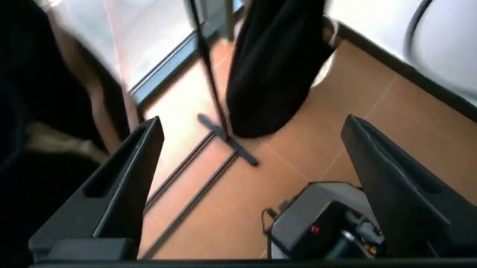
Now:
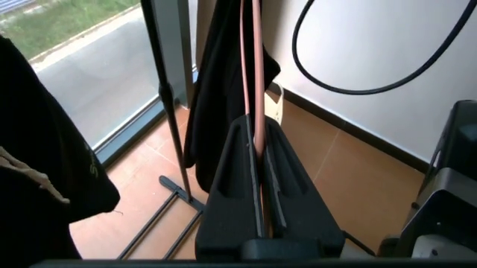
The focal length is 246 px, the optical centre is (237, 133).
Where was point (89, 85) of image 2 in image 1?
[125, 17]
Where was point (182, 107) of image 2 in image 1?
[221, 41]
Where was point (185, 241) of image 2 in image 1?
[221, 176]
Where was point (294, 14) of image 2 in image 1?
out of view
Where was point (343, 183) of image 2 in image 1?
[389, 136]
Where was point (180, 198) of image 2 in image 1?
[217, 137]
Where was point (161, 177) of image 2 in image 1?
[199, 116]
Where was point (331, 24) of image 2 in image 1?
out of view
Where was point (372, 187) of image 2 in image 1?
[421, 143]
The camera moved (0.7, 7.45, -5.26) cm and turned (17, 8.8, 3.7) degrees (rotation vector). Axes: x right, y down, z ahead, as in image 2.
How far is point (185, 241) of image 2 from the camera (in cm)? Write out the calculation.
In image 1: (221, 176)
Lens distortion: small
Without the rotation = (221, 176) rotated by (-17, -8.8, -3.7) degrees = (184, 262)
Parallax in y = 262 − 241 = 21 px
Pixels from centre = 262 − 133 = 129 px
Depth = (focal length × move down − pixels from centre × move ahead) ÷ parallax = (246 × 7.45 − 129 × (-5.26)) ÷ 21 = (1832.7 − (-678.54)) ÷ 21 = 2511.24 ÷ 21 = 119.6 cm
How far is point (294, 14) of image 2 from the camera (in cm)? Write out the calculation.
In image 1: out of view, so can't triangulate
Depth by eye ≈ 129.1 cm
